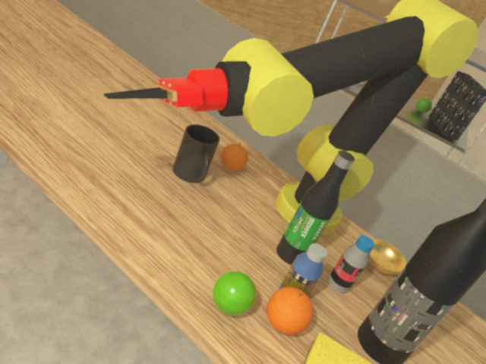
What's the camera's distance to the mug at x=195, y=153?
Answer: About 96.2 cm.
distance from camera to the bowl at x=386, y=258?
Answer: I'd say 102.1 cm.
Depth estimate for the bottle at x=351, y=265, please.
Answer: Looks like 85.8 cm.
